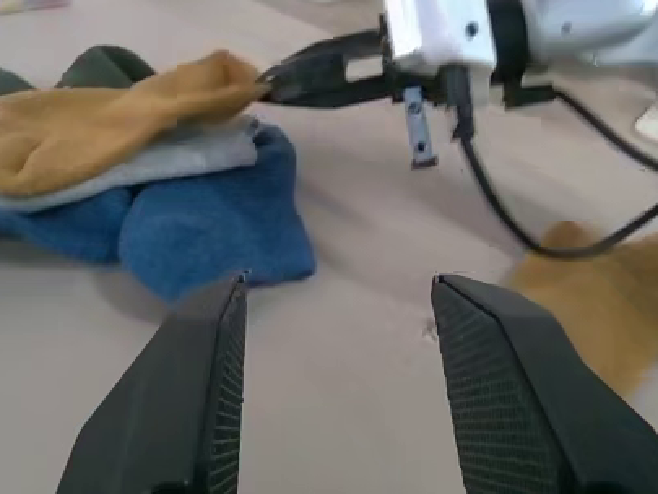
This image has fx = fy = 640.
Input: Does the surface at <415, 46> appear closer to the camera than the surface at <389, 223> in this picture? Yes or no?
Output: Yes.
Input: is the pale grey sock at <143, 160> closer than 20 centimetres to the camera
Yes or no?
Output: No.
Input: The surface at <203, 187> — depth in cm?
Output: 31.5 centimetres.
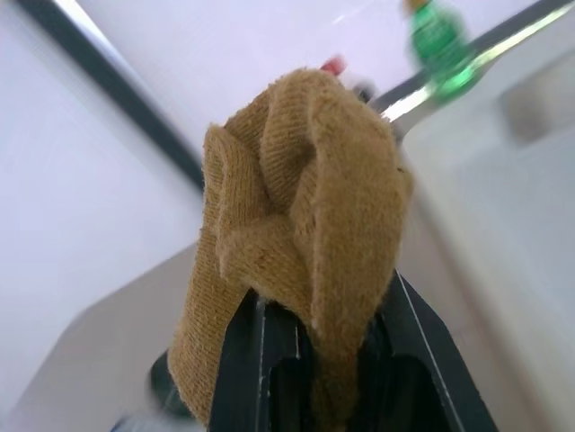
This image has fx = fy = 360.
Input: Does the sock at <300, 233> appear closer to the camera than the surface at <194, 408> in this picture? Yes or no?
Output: Yes.
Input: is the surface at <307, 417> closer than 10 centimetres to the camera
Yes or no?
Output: Yes.
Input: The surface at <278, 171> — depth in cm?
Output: 7.8 centimetres.
